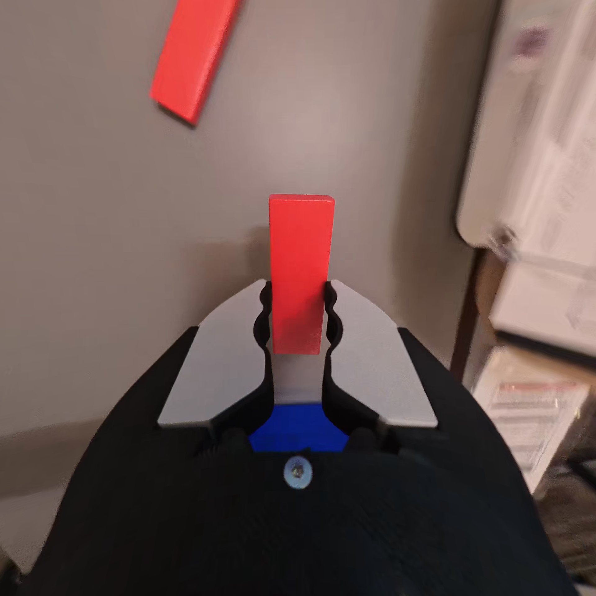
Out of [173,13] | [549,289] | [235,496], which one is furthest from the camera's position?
[173,13]

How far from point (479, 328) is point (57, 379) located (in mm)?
456

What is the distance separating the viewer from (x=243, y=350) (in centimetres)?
8.3

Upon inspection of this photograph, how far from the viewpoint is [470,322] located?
0.938ft

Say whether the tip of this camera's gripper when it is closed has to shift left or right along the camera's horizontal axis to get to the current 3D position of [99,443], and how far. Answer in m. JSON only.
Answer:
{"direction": "left", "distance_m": 0.046}

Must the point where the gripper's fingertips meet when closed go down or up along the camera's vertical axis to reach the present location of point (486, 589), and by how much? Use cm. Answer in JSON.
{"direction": "down", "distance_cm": 5.1}

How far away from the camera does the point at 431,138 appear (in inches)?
8.38

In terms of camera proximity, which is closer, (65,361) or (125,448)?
(125,448)

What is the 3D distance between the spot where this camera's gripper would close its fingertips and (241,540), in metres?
0.11

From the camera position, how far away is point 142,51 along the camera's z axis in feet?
0.56

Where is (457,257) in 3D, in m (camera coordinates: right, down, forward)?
(0.163, -0.041, 0.255)

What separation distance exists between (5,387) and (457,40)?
0.50 meters

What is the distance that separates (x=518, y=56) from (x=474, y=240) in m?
0.14

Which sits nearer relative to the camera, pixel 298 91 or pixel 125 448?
pixel 125 448

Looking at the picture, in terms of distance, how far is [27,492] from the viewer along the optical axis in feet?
0.97

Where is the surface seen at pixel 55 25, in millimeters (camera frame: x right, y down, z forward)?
(-158, -177, 163)

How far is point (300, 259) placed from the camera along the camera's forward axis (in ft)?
0.40

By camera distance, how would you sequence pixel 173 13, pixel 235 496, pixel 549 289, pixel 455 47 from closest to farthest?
1. pixel 235 496
2. pixel 549 289
3. pixel 173 13
4. pixel 455 47

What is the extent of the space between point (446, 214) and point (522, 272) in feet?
0.39

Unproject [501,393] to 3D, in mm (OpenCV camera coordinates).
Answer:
(266, 125, 327)

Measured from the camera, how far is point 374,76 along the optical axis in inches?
7.57

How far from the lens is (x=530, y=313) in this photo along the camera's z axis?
0.14 meters

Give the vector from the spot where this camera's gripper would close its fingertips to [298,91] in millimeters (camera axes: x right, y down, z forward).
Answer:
(0, -150, 45)

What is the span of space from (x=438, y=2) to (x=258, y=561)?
31.0cm

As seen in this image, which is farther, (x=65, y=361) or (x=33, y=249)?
(x=65, y=361)

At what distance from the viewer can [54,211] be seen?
0.20 meters

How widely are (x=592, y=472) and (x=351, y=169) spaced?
2484 millimetres
